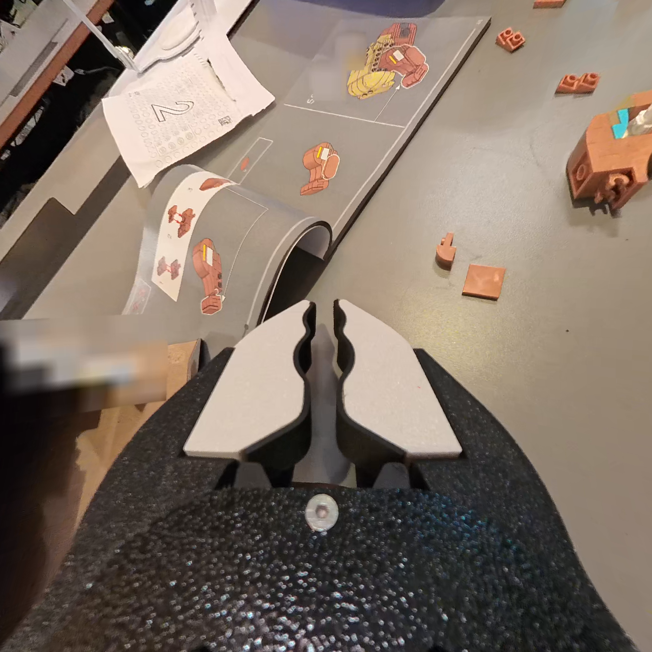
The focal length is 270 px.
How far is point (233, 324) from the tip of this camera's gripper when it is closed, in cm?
6.0

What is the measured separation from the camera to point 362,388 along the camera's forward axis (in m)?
0.079

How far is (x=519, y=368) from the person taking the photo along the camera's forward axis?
12.1 centimetres

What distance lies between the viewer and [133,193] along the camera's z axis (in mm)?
277

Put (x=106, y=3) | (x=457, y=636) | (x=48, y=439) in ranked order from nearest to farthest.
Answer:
1. (x=457, y=636)
2. (x=48, y=439)
3. (x=106, y=3)

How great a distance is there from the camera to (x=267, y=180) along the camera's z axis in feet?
0.676

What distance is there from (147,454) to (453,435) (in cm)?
7.2

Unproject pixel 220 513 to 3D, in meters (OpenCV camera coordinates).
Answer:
(-0.019, 0.033, 0.049)

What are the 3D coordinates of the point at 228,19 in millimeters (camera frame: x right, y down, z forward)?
(-110, -345, 308)

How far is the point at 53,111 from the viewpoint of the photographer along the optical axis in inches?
48.12

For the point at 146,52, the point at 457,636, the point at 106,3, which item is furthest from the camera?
the point at 106,3

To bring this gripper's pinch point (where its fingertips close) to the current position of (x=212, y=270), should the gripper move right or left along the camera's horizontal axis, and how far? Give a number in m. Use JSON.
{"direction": "left", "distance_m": 0.069}

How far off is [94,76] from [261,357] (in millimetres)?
1718

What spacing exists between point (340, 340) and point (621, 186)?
0.138 metres

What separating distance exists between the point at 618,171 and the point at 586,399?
97 millimetres

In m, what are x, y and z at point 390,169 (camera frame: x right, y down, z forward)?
(0.042, -0.101, 0.176)

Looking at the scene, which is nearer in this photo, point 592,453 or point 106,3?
point 592,453

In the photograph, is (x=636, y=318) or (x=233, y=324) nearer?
(x=636, y=318)

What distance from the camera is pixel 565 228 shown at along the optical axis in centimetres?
13.1

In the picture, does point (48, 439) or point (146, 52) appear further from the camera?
point (146, 52)

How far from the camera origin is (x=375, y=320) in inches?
4.31

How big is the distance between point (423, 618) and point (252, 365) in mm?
68

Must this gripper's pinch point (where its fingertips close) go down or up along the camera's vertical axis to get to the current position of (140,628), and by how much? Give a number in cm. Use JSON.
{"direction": "down", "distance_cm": 5.2}

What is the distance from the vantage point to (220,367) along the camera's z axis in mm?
86

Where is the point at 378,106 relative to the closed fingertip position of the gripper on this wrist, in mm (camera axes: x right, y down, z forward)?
(37, -143, 49)

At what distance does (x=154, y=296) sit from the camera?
203mm

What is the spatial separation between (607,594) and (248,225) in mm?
213
